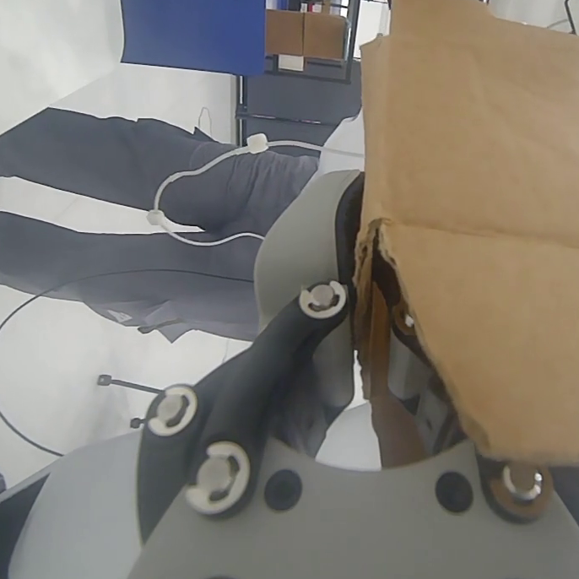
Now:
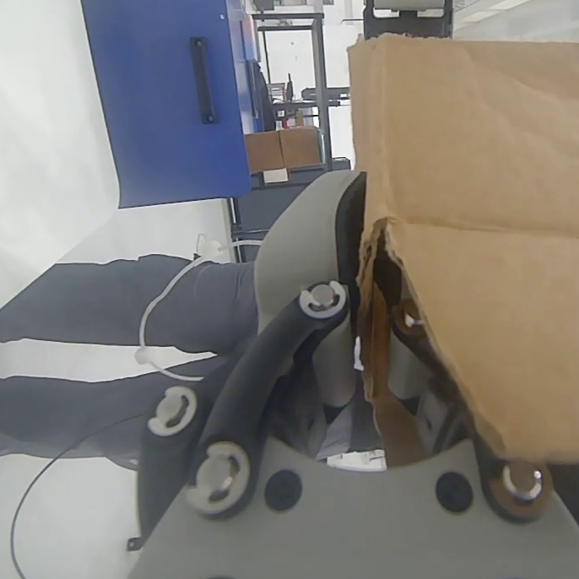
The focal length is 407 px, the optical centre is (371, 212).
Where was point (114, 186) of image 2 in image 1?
[118, 35]
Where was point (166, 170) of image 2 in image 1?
[177, 30]
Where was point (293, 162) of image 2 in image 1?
[312, 51]
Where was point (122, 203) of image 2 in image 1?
[126, 57]
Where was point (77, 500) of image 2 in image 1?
[55, 333]
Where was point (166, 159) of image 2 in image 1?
[178, 17]
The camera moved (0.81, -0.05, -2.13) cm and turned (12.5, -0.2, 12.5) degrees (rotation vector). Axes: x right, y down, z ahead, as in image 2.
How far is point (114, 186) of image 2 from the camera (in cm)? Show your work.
Same point in image 1: (118, 35)
Lens distortion: too large to triangulate
Depth by eye ≈ 60.9 cm
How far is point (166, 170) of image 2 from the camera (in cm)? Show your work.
Same point in image 1: (177, 30)
Lens distortion: small
With the camera's turn undone = (177, 30) rotated by (-12.5, 0.2, -12.5) degrees = (166, 170)
Shift in x = 166 − 166 = 0 px, too small to triangulate
Depth by eye ≈ 69.6 cm
